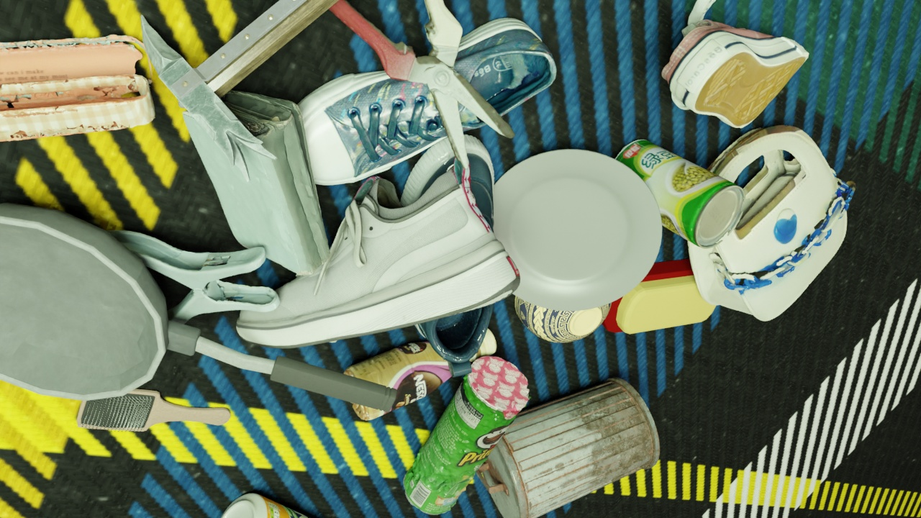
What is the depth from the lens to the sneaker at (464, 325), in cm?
62.1
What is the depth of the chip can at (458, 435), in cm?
75.3
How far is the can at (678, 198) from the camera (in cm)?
65.1
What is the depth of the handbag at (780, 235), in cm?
73.8
